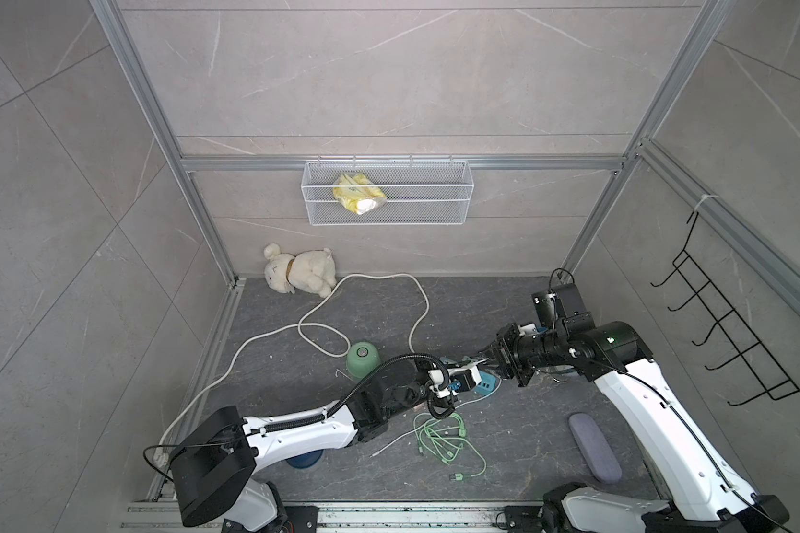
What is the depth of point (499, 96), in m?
0.822
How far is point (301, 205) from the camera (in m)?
0.903
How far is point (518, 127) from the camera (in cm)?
88.1
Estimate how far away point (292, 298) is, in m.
1.168
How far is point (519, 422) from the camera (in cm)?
90.0
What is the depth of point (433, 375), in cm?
63.7
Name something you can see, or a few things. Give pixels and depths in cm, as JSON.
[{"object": "white plush teddy bear", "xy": [312, 271], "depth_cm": 111.2}, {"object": "yellow packet in basket", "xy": [355, 190], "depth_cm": 87.1}, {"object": "black wire hook rack", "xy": [724, 316], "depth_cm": 68.7}]
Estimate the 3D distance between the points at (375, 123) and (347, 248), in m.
0.422
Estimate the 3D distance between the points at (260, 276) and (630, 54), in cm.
114.9
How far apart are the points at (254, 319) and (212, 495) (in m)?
0.755
